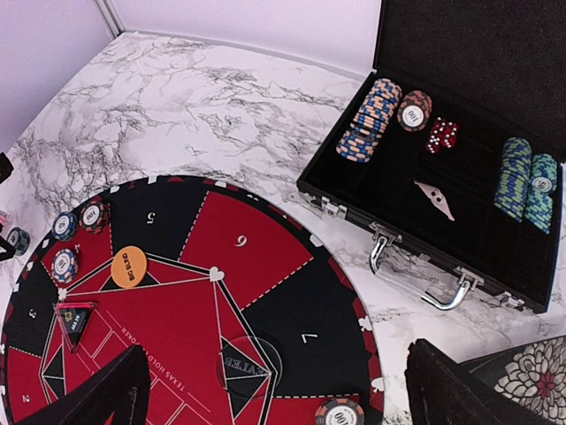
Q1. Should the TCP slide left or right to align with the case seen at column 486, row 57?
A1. right

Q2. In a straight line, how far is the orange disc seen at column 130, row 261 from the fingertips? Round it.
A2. roughly 27 centimeters

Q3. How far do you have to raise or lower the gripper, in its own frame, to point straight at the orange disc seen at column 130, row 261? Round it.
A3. 10 centimeters down

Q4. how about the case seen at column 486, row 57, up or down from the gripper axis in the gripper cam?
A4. up

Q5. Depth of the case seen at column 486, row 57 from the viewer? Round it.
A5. roughly 26 centimeters

